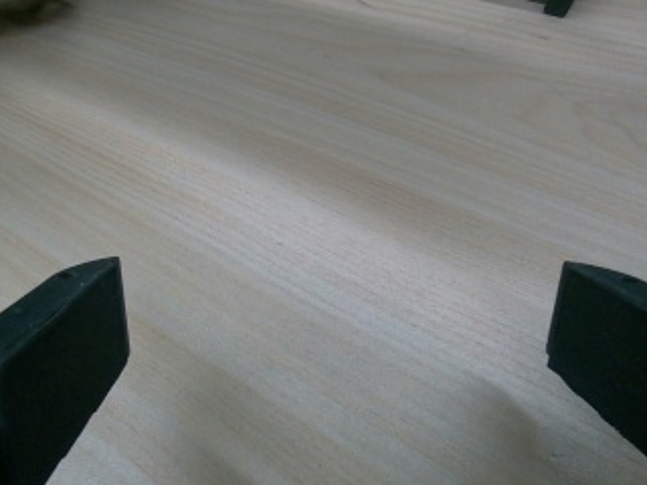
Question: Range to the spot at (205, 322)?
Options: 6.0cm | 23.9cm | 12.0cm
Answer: 12.0cm

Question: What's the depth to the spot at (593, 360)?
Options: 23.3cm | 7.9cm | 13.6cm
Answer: 7.9cm

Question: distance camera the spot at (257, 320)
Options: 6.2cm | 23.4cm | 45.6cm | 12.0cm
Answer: 12.0cm

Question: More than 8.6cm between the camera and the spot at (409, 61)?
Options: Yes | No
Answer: Yes

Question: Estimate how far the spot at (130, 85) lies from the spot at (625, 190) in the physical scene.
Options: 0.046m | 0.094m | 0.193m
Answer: 0.193m

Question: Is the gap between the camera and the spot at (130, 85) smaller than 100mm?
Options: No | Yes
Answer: No

